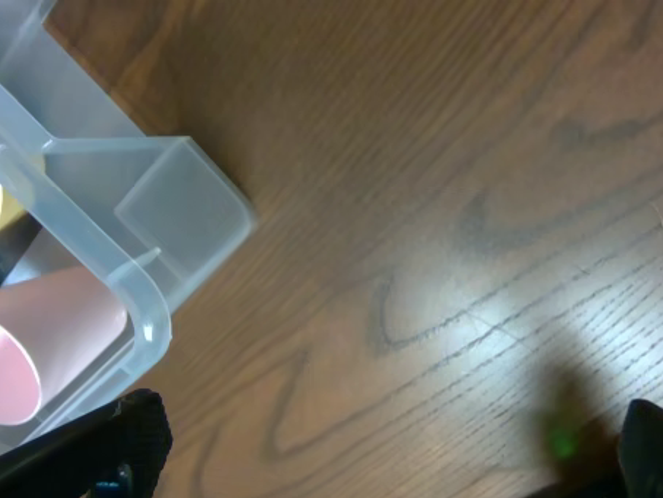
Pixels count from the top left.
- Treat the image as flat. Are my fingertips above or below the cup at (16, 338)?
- The fingertips appear below the cup at (16, 338) in the image.
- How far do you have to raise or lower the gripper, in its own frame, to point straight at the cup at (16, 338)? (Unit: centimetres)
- Go 5.8 centimetres down.
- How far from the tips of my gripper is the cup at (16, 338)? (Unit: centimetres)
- 22.5 centimetres from the fingertips.
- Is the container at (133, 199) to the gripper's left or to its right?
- It's left for the container at (133, 199).
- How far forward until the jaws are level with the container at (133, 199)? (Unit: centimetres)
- About 21.7 centimetres, forward only.
